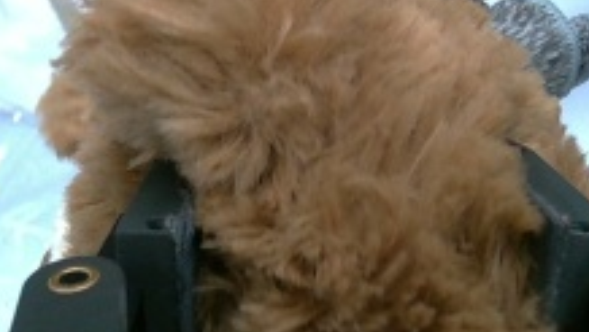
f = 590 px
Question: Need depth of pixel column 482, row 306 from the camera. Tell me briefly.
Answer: 7.6 cm, roughly.

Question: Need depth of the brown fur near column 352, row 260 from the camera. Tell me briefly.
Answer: 7.6 cm, roughly.

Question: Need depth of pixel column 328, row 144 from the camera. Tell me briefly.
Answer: 8.2 cm, roughly.

